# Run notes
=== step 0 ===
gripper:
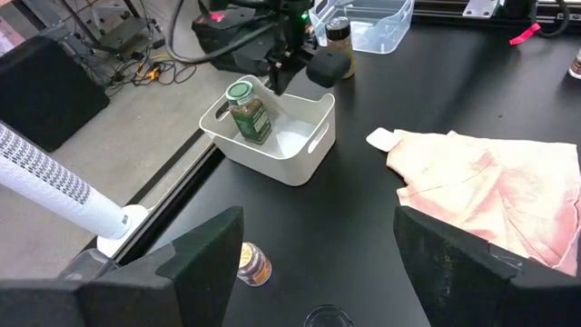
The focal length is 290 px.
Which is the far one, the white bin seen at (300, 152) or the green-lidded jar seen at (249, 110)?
green-lidded jar
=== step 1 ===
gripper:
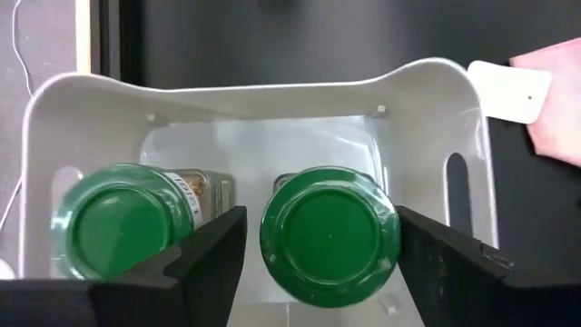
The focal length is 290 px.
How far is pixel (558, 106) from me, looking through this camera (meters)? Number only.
0.20
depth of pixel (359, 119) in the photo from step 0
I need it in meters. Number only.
0.51
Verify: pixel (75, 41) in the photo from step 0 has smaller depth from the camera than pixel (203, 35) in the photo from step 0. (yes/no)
no
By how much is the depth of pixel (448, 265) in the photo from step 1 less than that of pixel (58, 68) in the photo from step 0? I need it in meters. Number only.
1.95
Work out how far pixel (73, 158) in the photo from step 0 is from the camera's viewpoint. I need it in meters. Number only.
2.09
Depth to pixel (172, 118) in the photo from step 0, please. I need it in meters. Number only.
2.08
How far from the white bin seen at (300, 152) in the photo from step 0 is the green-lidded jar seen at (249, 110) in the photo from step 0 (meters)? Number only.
0.13
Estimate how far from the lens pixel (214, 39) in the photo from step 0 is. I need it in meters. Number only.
2.04
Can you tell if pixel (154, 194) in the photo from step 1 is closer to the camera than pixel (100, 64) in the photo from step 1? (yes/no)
yes
